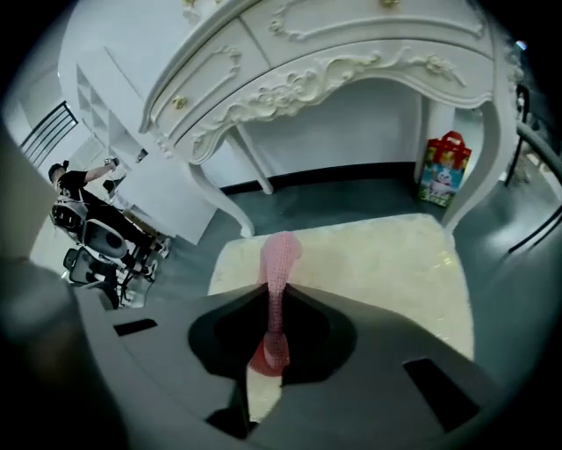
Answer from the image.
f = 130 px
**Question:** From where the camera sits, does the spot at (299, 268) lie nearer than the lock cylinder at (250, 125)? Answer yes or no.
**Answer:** No lock cylinder in view, so I can't say.

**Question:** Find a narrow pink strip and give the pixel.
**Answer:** (277, 260)

